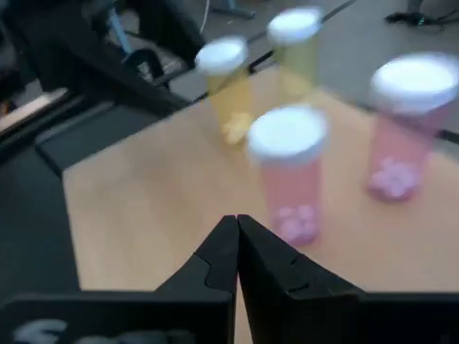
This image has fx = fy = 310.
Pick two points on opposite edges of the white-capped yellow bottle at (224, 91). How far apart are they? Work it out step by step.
Real size: about 6.4 cm
Edge pixels: (220, 39), (228, 142)
Size in the image = sqrt((228 - 220)^2 + (142 - 39)^2) = 103 px
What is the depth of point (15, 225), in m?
0.434
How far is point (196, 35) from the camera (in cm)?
20.0
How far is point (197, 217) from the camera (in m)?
0.172
